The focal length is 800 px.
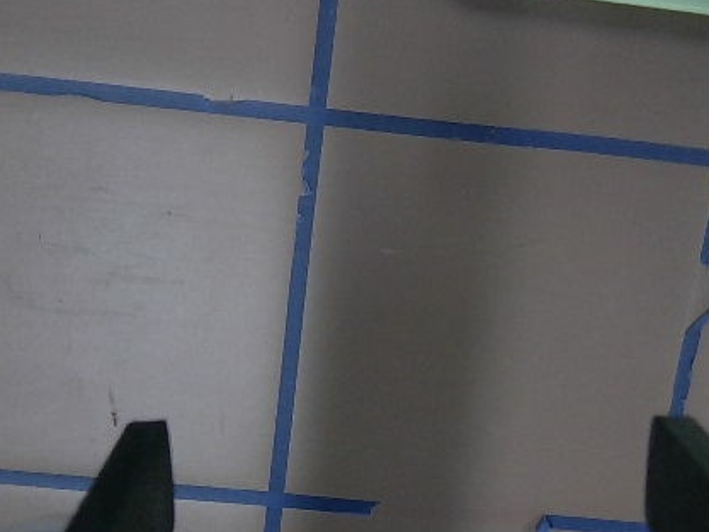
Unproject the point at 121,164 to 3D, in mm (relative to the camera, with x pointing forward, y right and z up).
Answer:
(449, -132, 58)

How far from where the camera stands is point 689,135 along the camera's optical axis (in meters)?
0.45

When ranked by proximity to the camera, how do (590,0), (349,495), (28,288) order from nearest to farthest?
(590,0), (28,288), (349,495)

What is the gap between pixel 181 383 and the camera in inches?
18.99

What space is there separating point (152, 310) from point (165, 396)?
0.06 m

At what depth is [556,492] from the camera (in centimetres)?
50.7

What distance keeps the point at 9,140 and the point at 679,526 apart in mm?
414

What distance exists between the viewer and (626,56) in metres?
0.44

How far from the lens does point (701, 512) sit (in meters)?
0.12

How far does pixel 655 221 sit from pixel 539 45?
0.407 feet

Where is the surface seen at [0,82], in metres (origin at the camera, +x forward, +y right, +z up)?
(0.436, -0.195, 0.102)

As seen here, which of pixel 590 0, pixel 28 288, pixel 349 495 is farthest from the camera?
pixel 349 495

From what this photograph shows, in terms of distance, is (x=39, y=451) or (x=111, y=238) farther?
(x=39, y=451)

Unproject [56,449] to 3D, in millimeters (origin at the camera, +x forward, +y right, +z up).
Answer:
(491, -183, -113)

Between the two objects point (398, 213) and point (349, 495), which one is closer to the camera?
point (398, 213)

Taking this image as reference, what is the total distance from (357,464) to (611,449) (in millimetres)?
159

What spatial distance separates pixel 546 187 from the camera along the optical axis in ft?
1.50

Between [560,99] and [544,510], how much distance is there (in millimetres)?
258

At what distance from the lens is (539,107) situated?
44.7cm

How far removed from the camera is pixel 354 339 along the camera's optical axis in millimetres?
479

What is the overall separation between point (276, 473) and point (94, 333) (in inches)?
5.53

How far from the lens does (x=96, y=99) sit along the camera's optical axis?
0.44 meters

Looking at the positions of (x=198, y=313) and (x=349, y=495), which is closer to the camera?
(x=198, y=313)
